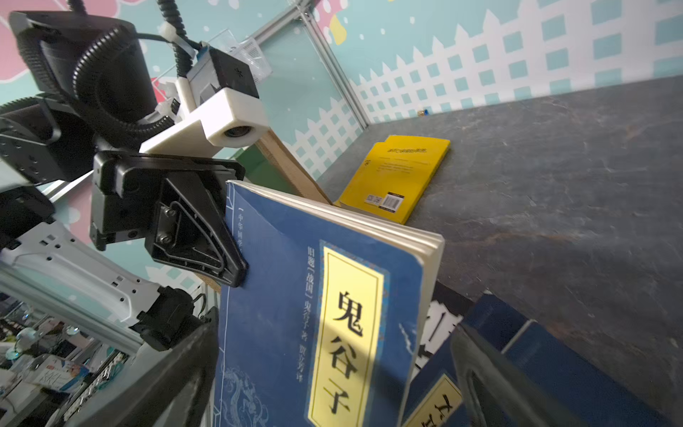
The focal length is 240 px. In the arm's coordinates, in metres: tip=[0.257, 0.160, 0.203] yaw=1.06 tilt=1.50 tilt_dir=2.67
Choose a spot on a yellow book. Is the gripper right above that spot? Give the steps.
Yellow book: pixel (385, 189)
Spot straight below the gripper: (354, 359)
Offset right in the image ~ 0.013 m
Offset up in the image ~ 0.356 m
Image right, in the arm's axes = (cos(yaw), sin(yaw)) = (cos(1.06), sin(1.06)) = (0.489, 0.872)
Image up, in the arm's axes = (-sin(yaw), cos(yaw)) = (-0.872, 0.489)
Move = offset right * image right + offset up * image up = 0.013 * (0.489, 0.872) + 0.356 * (-0.872, 0.489) = (-0.304, 0.185) m
Goal = tip + move = (0.257, 0.160) + (-0.304, 0.185) = (-0.047, 0.345) m
Distance to move = sqrt((-0.304)**2 + 0.185**2) = 0.356 m
Lined up (within 0.02 m)? 0.356 >= 0.02, so no
